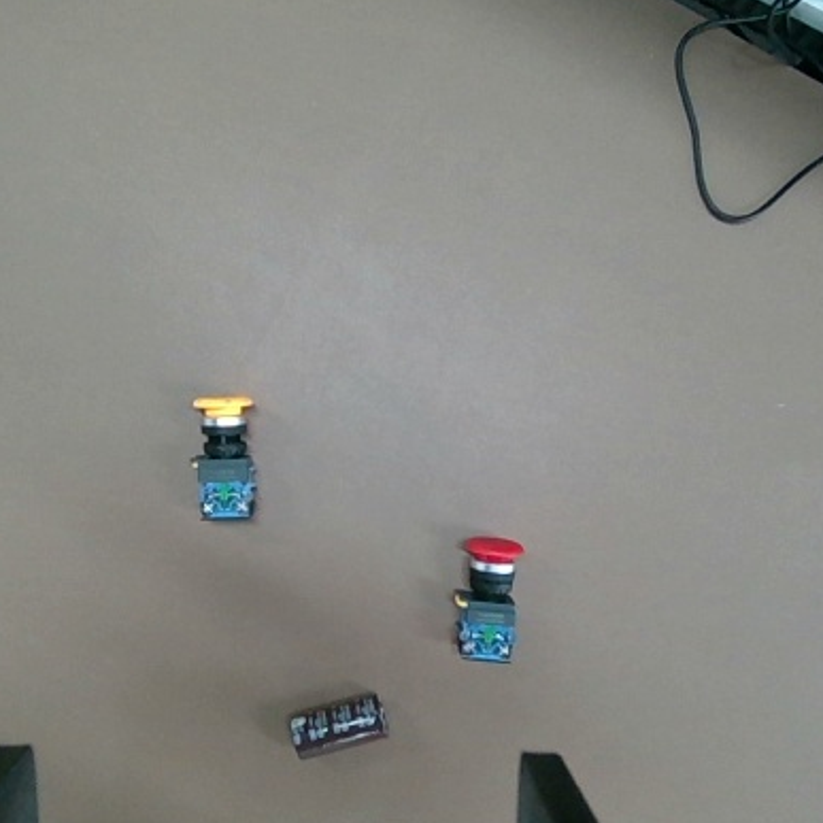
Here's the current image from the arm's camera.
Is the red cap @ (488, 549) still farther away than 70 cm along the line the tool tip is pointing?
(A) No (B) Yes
(A) No
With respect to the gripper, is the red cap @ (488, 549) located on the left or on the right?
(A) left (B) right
(B) right
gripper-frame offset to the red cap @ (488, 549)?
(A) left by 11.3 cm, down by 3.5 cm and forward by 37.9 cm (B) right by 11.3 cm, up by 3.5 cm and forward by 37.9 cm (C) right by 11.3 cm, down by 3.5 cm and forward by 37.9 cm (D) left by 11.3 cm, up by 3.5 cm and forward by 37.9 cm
(C) right by 11.3 cm, down by 3.5 cm and forward by 37.9 cm
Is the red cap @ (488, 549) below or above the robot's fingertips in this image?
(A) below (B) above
(B) above
